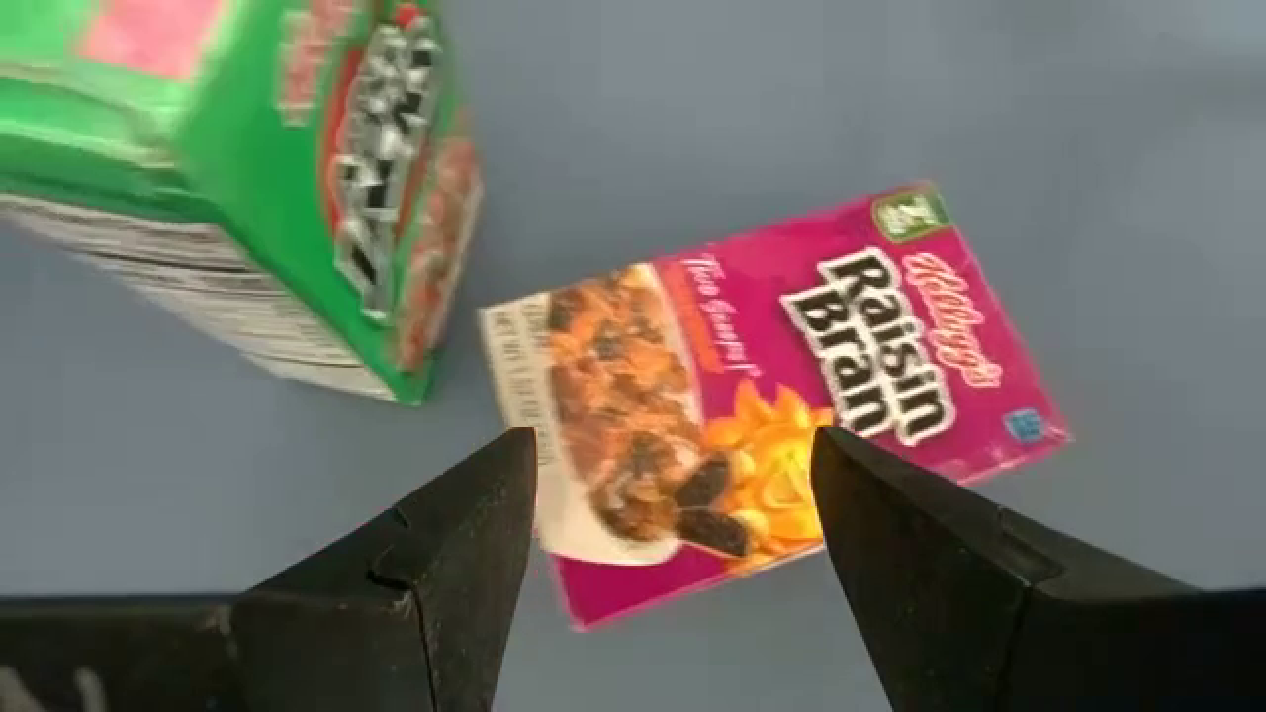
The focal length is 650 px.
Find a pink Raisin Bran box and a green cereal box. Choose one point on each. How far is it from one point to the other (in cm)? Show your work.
Pink Raisin Bran box: pixel (679, 364), depth ≈ 13.7 cm
Green cereal box: pixel (240, 159), depth ≈ 7.8 cm
Difference in the image plane ≈ 6.3 cm
Depth difference = 13.7 - 7.8 = 5.9 cm
Total distance = √(difference in the image plane² + depth difference²) = √(6.3² + 5.9²) = 8.6 cm
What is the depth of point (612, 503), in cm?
12.7
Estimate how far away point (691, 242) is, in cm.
19.8
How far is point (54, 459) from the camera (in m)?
0.171
